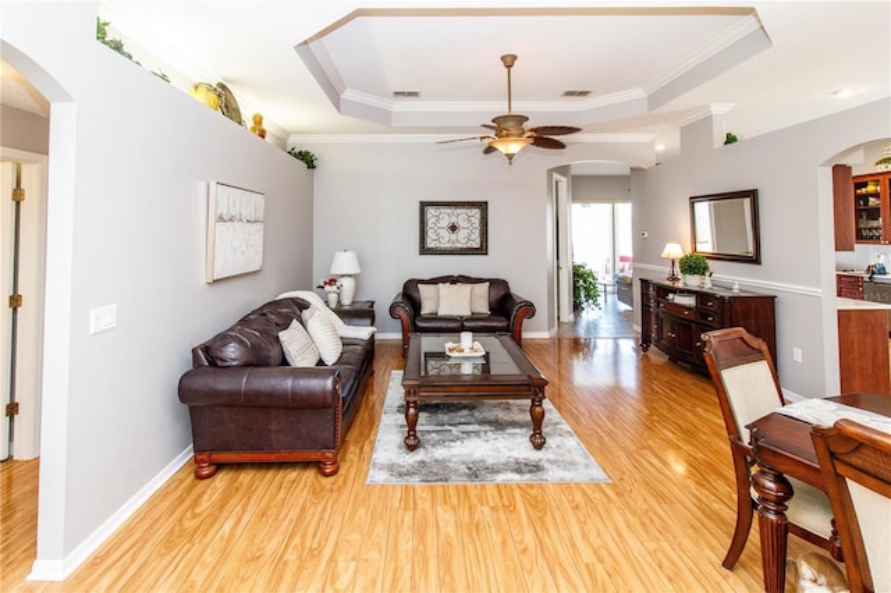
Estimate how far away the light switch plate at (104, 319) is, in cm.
218.9
